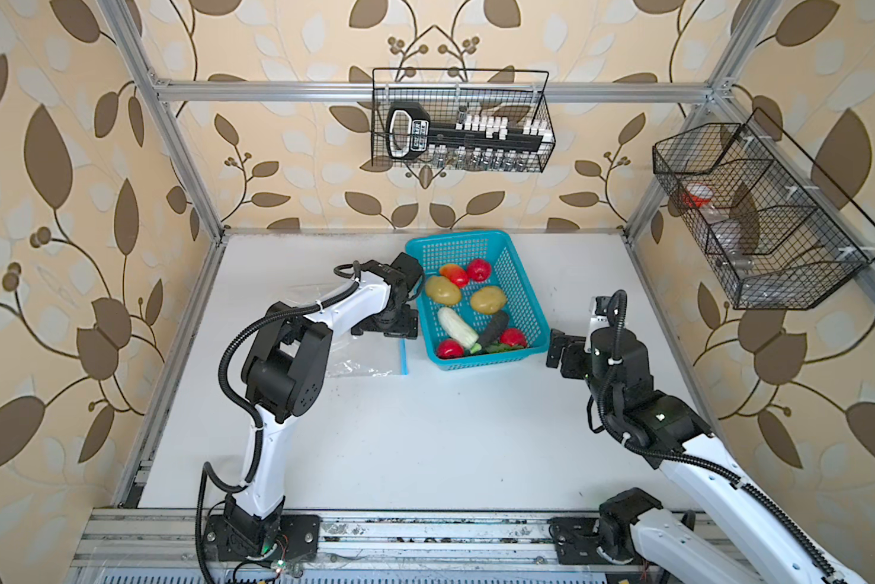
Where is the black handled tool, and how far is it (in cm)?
(410, 131), 84.7 cm
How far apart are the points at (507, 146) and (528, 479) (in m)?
0.646
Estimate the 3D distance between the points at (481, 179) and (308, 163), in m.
0.445
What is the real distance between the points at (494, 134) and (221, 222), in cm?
81.6
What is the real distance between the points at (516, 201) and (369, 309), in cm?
67.4
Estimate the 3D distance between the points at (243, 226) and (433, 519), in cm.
90.3
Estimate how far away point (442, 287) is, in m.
1.044
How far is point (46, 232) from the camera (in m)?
0.679
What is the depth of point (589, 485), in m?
0.811
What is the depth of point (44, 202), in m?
0.676
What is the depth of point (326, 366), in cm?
58.4
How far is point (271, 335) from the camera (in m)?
0.564
